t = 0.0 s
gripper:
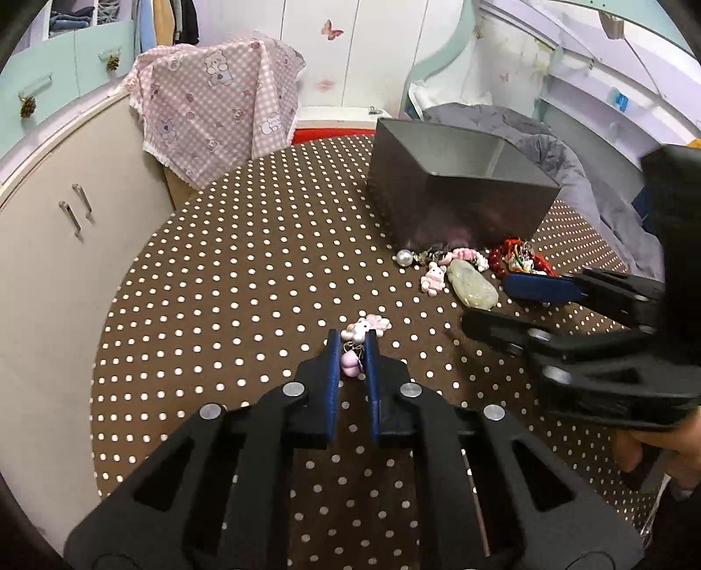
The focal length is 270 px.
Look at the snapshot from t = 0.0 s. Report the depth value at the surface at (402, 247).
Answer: ~18.3 centimeters.
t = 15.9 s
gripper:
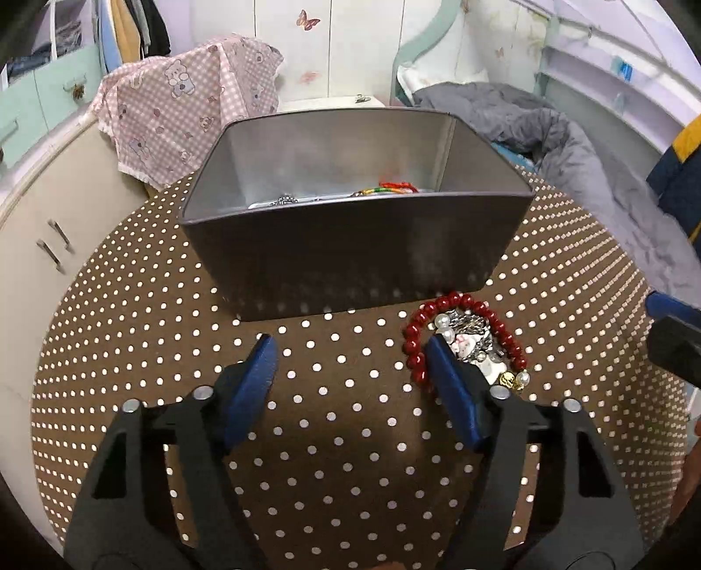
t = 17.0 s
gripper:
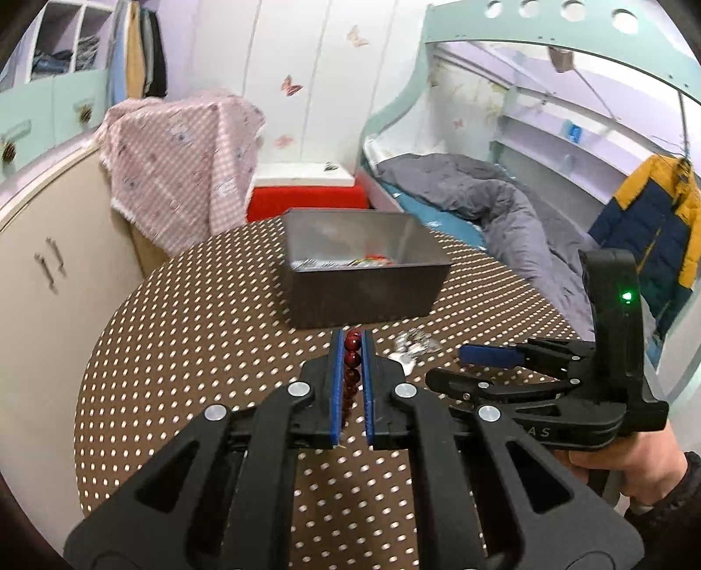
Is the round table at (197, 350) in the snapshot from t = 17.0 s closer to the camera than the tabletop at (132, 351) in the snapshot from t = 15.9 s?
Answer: No.
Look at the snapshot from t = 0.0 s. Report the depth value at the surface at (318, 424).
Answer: ~6.3 centimeters.
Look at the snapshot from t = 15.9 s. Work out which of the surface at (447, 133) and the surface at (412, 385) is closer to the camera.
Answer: The surface at (412, 385).
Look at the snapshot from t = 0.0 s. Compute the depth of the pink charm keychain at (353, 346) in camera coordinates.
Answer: ~12.8 centimeters.
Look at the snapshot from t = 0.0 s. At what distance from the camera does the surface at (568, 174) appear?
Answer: ~69.7 centimeters.
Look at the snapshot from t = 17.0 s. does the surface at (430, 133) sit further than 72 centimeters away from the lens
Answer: Yes.
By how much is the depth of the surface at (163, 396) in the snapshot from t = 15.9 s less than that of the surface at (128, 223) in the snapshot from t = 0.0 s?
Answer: 53.3 centimeters.
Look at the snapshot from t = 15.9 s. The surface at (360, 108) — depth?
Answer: ~13.7 centimeters.
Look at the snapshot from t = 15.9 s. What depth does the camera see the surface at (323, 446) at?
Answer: ~9.4 centimeters.
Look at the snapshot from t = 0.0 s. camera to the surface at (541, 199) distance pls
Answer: ~17.2 centimeters.
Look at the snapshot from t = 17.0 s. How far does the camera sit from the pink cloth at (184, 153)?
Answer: ~72.4 centimeters.
